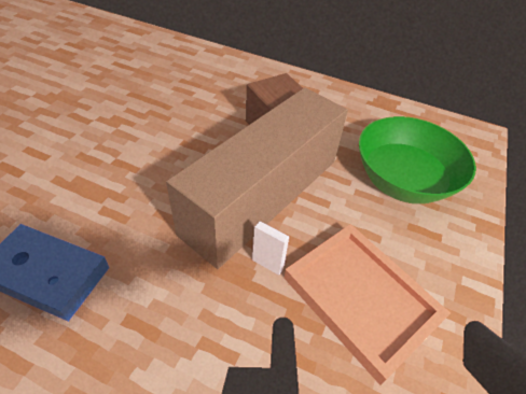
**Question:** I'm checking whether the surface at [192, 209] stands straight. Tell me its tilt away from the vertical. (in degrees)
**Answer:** approximately 1 degree

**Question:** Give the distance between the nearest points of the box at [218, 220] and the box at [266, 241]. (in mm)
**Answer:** approximately 15 mm

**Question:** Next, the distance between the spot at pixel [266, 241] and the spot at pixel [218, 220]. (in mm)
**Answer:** approximately 48 mm

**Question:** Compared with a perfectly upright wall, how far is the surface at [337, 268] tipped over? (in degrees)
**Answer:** approximately 90 degrees

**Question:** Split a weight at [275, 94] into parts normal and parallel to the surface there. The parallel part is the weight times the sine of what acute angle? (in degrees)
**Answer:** approximately 0 degrees

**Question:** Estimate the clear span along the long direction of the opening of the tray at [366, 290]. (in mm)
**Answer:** approximately 95 mm

